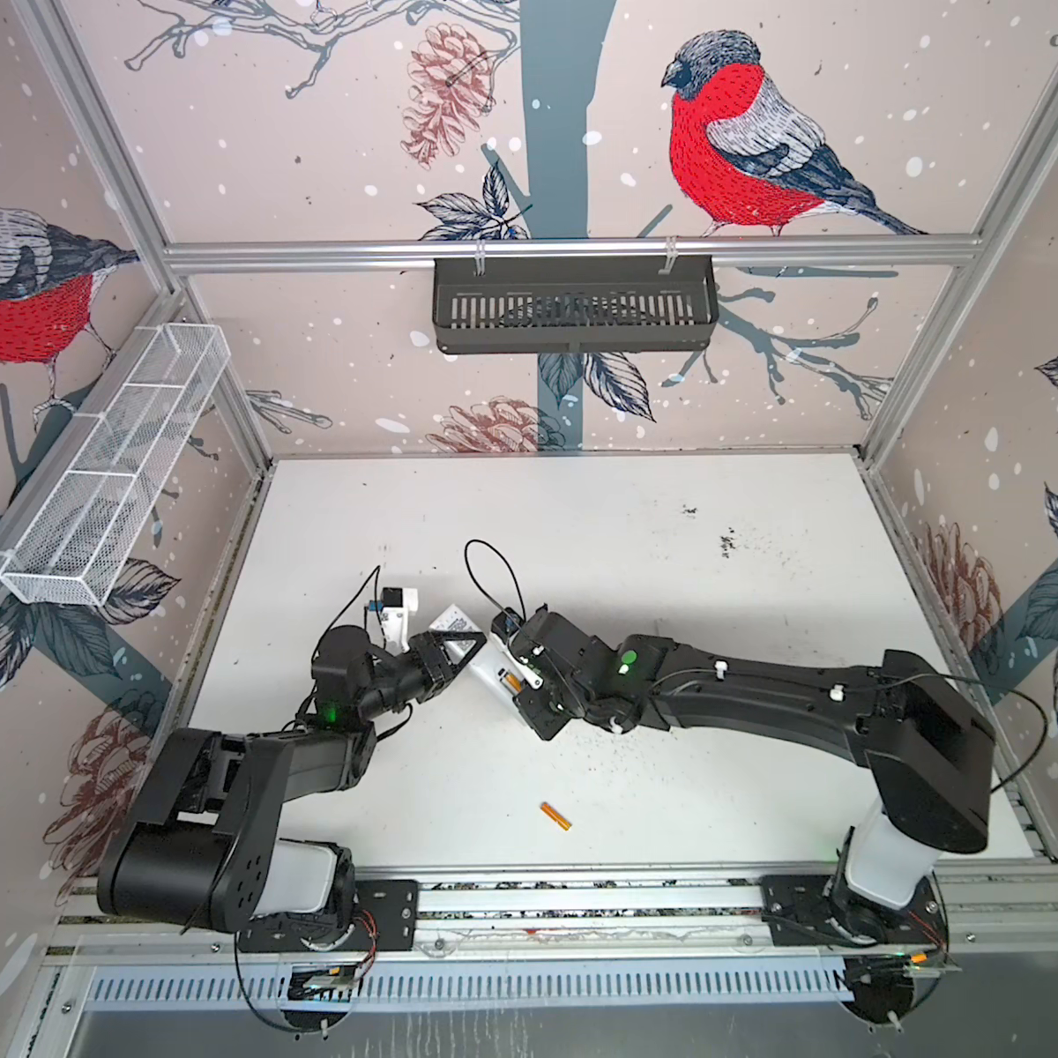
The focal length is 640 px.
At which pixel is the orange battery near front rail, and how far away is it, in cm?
(545, 807), 82.8 cm
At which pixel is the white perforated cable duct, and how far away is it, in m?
(738, 985), 0.703 m
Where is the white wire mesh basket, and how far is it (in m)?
(82, 537), 0.733 m
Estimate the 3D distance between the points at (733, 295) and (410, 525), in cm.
67.9
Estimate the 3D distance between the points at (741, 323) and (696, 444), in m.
0.27
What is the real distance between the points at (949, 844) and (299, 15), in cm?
107.0
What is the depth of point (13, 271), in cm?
72.8
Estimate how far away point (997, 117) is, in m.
0.84
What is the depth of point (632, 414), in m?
1.25
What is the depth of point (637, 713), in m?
0.59
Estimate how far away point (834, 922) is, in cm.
72.3
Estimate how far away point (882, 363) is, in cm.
113.6
